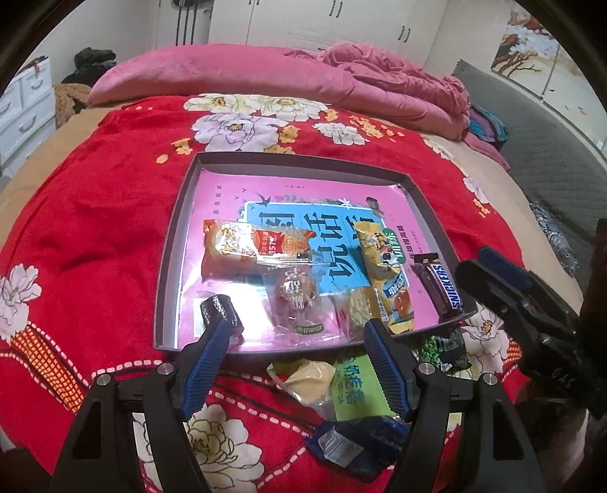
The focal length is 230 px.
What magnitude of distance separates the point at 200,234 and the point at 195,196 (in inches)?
2.11

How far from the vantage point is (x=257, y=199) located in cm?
25.7

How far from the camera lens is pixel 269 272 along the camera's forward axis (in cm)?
17.8

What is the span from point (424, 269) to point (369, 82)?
62.7 centimetres

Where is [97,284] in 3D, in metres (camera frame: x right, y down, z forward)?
(-0.192, 0.023, 0.162)

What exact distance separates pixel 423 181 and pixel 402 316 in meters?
0.284

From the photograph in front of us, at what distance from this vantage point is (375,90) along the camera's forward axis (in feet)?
1.761

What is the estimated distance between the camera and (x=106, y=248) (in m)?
0.184

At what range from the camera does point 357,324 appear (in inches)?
6.76

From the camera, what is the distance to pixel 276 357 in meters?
0.146

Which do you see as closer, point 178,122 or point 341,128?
point 178,122

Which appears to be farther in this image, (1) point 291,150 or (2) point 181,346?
(1) point 291,150

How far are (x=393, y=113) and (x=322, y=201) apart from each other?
0.575 m

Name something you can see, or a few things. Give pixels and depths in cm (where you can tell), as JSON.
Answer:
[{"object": "soft red flowered blanket", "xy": [95, 212]}, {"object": "green packet", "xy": [357, 391], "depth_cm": 13.2}, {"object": "orange packet", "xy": [254, 248], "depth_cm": 19.1}, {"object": "tall yellow packet", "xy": [383, 269], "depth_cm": 20.9}, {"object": "clear-wrapped pale pastry", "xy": [309, 381]}, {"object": "shallow tray", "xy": [173, 243], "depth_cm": 18.3}]

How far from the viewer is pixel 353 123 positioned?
0.423 m

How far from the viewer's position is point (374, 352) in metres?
0.098

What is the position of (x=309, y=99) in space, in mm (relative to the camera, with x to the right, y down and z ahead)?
(26, -419, 506)

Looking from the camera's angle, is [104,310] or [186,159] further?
[186,159]
